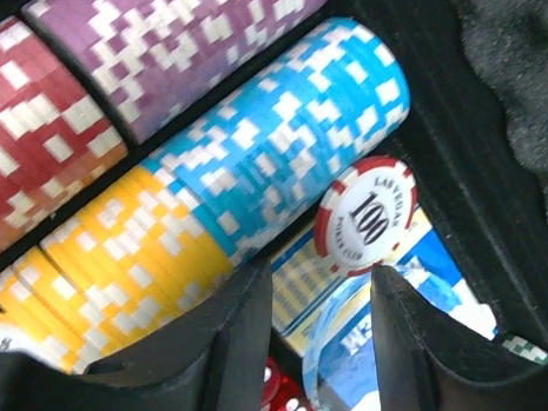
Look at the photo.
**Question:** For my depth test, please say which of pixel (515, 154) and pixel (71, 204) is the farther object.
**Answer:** pixel (515, 154)

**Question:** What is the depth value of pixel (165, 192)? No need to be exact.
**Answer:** 5 in

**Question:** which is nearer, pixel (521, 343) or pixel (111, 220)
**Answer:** pixel (111, 220)

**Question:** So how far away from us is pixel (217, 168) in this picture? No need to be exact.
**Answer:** 5 in

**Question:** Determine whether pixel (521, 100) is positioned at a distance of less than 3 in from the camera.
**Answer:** no

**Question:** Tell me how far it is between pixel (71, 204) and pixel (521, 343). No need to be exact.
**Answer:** 7 in

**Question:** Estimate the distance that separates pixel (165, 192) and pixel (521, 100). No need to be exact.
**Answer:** 4 in

